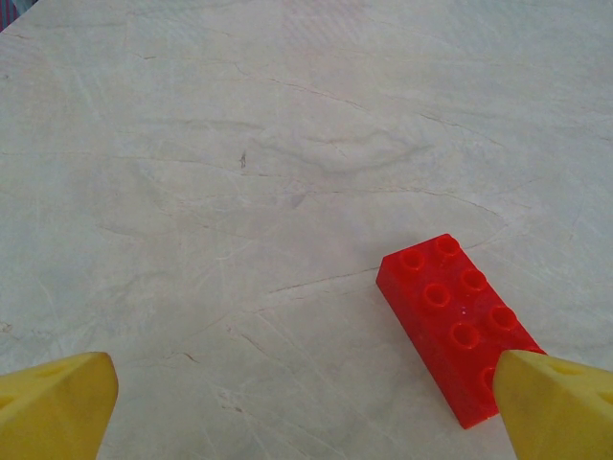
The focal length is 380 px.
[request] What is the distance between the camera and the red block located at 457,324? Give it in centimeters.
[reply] 12.7 cm, roughly.
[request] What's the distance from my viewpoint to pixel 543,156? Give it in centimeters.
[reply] 20.8 cm or so.
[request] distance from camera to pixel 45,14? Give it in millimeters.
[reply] 320 mm or so.
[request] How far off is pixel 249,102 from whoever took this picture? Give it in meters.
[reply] About 0.241 m.
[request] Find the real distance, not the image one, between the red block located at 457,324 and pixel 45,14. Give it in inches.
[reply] About 15.7 in apart.
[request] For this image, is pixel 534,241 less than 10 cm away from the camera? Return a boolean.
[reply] false
